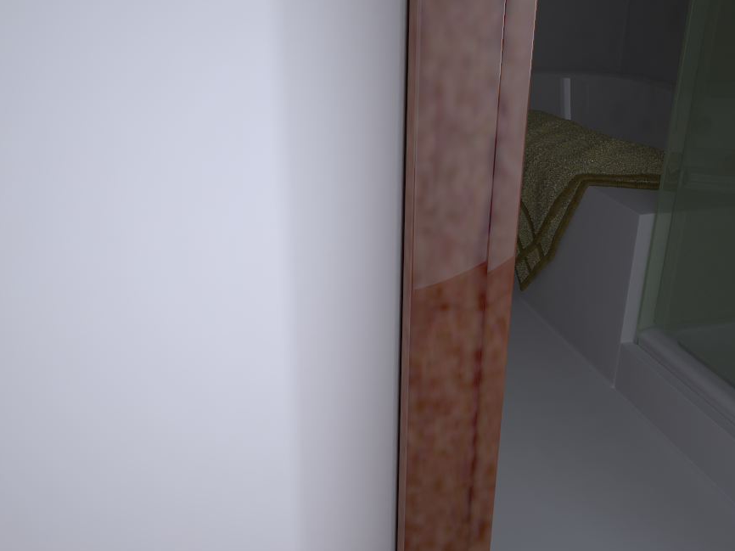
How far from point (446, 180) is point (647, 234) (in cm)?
134

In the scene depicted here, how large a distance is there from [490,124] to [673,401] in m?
1.34

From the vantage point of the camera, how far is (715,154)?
5.01 ft

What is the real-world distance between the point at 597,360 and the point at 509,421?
13.5 inches

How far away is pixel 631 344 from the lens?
1.81 m

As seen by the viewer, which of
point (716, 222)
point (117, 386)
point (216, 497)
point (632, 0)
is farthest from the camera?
point (632, 0)

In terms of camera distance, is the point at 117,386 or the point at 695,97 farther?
the point at 695,97

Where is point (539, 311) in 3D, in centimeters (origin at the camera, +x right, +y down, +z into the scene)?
(50, 10, 222)

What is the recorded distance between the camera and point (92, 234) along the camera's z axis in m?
0.51

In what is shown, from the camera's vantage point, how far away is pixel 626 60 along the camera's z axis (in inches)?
135

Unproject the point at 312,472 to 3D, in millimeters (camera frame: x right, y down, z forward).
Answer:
(-46, 167, 637)

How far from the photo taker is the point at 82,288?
20.5 inches

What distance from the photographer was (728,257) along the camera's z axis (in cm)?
152

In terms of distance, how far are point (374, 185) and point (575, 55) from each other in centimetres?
315

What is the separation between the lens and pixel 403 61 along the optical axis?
518 millimetres

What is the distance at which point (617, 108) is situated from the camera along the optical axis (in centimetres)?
315

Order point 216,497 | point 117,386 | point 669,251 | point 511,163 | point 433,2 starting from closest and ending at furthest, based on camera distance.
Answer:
point 433,2
point 511,163
point 117,386
point 216,497
point 669,251

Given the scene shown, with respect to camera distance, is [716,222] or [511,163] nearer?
[511,163]

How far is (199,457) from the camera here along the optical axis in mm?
601

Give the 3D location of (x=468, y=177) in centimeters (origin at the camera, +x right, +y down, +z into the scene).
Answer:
(7, -7, 51)

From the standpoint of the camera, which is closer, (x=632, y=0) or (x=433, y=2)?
(x=433, y=2)

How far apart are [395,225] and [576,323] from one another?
155 cm

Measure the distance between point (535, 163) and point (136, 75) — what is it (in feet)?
5.68
